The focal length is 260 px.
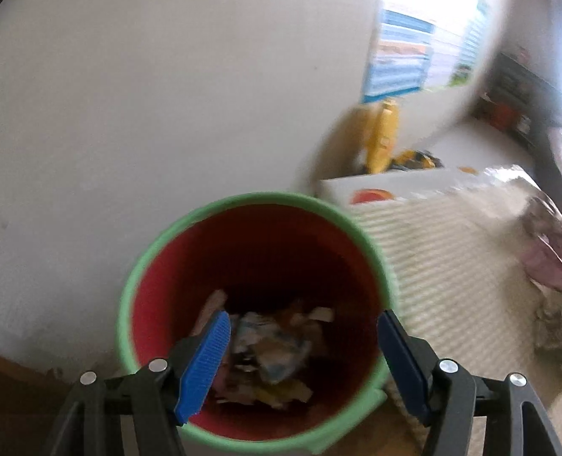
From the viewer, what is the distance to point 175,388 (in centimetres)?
6.5

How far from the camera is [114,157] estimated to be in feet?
0.979

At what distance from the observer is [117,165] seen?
0.309m

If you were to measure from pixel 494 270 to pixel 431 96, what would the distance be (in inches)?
38.12

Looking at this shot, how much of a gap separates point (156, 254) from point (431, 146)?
1.442 metres

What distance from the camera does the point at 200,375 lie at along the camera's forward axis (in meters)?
0.077

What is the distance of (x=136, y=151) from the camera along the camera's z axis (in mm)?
319

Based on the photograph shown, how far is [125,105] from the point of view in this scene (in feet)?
0.875

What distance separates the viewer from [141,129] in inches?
12.02

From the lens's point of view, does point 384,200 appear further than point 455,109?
No

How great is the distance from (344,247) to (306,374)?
0.515ft

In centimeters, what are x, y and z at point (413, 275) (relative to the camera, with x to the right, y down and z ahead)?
(13.7, 4.7, 24.1)

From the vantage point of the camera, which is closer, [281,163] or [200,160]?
[200,160]

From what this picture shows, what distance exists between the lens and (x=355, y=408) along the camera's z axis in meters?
0.145

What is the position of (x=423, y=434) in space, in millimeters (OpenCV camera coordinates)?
(124, 183, 150)

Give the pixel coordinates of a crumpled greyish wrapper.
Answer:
[558,336]

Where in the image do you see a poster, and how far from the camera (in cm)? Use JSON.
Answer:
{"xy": [422, 49], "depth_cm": 61.1}

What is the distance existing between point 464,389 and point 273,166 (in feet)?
1.777
